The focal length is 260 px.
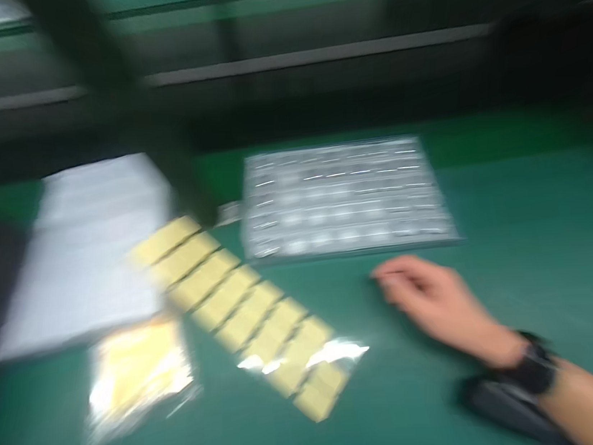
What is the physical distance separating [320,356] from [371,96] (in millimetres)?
1080

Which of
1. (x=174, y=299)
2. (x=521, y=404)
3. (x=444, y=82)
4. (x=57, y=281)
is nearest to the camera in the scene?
(x=521, y=404)

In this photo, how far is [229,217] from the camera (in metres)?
0.43

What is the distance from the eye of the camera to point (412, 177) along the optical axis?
1.444 feet

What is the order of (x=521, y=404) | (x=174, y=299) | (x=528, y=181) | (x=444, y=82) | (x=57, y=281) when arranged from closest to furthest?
(x=521, y=404)
(x=174, y=299)
(x=57, y=281)
(x=528, y=181)
(x=444, y=82)

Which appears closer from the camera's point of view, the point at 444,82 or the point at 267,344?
the point at 267,344

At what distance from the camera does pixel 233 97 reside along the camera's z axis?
1.19 metres

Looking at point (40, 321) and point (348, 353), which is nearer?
point (348, 353)

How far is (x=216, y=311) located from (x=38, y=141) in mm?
1611

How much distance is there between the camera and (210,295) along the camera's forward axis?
359 millimetres

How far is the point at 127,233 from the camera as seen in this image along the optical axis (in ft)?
1.44

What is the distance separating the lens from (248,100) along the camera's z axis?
1.20 m

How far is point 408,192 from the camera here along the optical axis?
42.5 cm

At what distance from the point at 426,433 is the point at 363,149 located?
43.8 centimetres

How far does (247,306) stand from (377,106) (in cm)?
104.4

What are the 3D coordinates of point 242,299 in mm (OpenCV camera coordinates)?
(-76, 110, 364)

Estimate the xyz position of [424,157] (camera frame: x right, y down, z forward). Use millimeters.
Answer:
(230, -117, 463)

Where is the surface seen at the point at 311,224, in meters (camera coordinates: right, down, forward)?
(0.023, 0.003, 0.406)

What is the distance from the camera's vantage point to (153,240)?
374 mm

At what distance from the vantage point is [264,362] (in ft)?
1.05

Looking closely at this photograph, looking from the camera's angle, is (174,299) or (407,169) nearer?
(174,299)

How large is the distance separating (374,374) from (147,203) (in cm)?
47.4

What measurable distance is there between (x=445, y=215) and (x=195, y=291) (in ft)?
1.25
